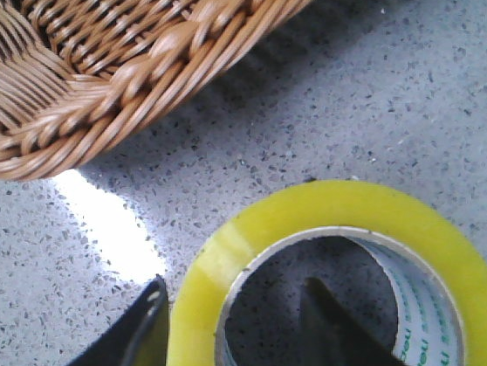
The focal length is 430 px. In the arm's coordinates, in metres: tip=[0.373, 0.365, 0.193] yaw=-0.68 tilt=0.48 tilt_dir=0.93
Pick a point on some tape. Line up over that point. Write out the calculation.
Tape: at (451, 334)
Spot straight below the gripper: (234, 301)
Offset right in the picture ≈ 0.072 m
Offset up in the picture ≈ -0.014 m
Picture right, in the arm's axes = (cos(yaw), sin(yaw)) = (cos(-0.68), sin(-0.68)) = (0.778, -0.629)
Picture up, in the arm's axes = (-sin(yaw), cos(yaw)) = (0.629, 0.778)
Move = offset right × picture right + offset up × picture up = 0.072 × (0.778, -0.629) + (-0.014) × (0.629, 0.778) = (0.047, -0.056) m
Target = tip + move = (0.373, 0.365) + (0.047, -0.056) = (0.420, 0.309) m
Length of the move = √(0.047² + (-0.056)²) = 0.073 m
Lined up to begin with (within 0.02 m)? 0.073 ≥ 0.02, so no
